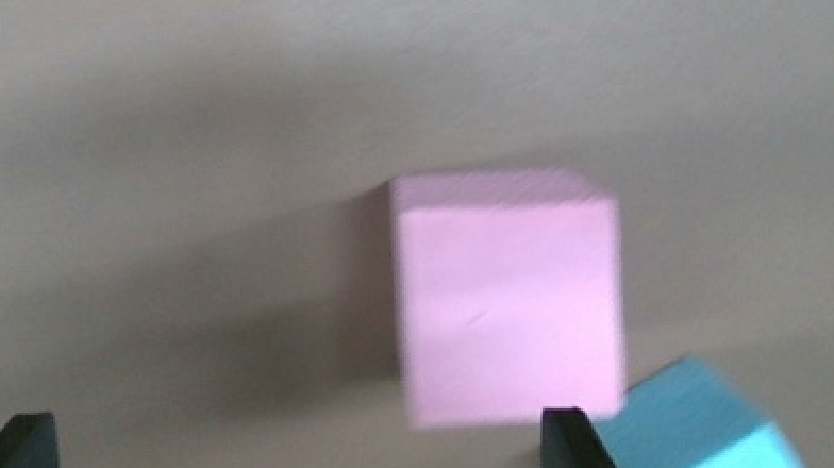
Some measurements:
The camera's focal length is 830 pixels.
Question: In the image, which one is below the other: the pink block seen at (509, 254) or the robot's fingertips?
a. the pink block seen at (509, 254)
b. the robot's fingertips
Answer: b.

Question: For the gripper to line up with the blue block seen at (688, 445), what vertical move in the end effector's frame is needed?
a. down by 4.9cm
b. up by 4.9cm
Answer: a.

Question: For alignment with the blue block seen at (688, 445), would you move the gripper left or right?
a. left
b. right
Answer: b.

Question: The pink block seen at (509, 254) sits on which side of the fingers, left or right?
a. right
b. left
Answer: a.

